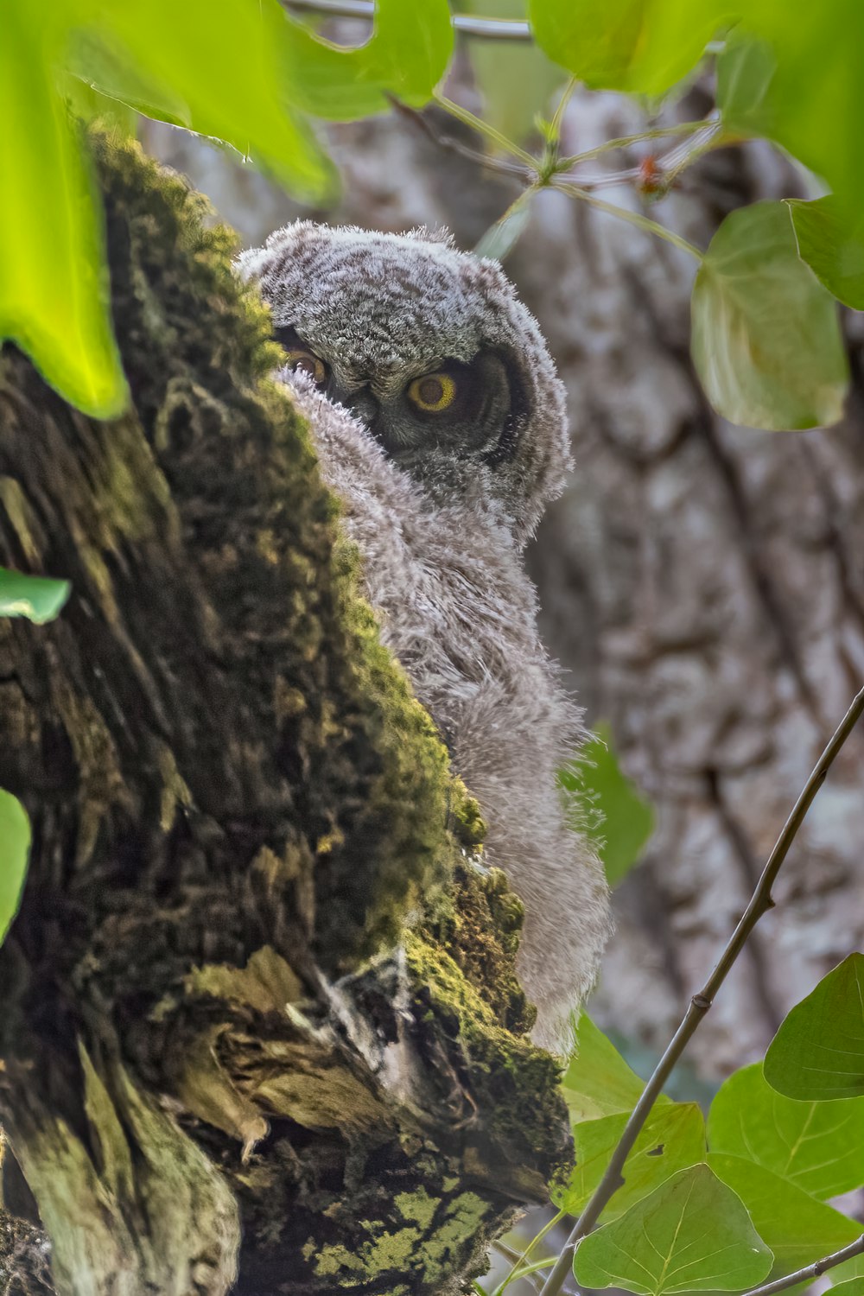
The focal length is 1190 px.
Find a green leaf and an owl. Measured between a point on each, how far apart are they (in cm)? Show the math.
Green leaf: at (765, 327), depth ≈ 46.6 cm
Owl: at (452, 533), depth ≈ 45.4 cm
Difference in the image plane ≈ 14.8 cm
Depth difference = 46.6 - 45.4 = 1.2 cm
Distance = sqrt(difference in the image plane^2 + depth difference^2) = sqrt(14.8^2 + 1.2^2) = 14.8 cm
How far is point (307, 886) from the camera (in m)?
0.374
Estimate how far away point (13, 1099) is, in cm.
36.7
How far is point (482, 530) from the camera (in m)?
0.466
